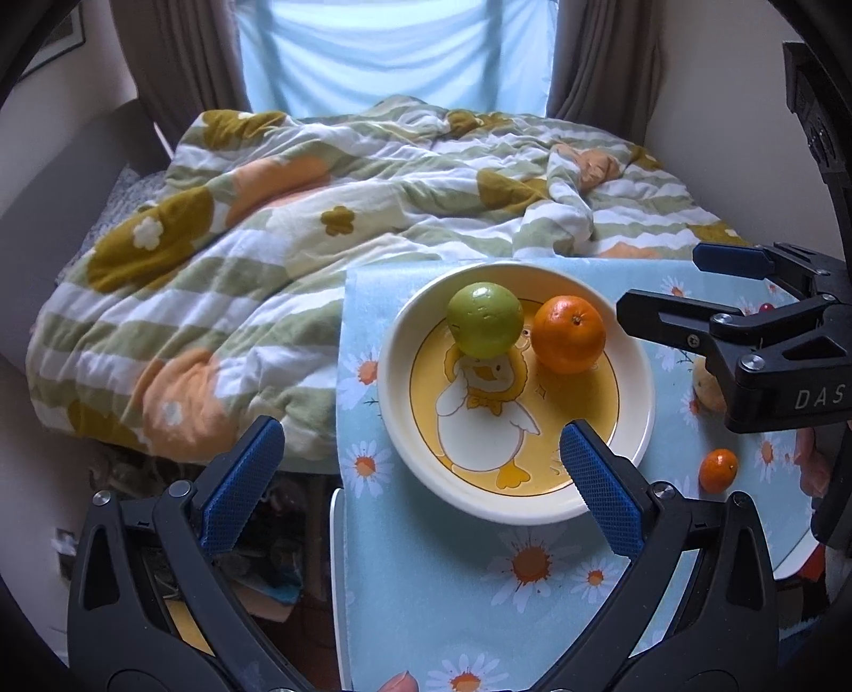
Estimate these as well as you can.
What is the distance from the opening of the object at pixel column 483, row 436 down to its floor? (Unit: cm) 2.9
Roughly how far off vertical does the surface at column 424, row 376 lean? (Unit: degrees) 82
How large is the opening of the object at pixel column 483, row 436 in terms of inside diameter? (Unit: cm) 18.6
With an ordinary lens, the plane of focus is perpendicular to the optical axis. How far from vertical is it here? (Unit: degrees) 58
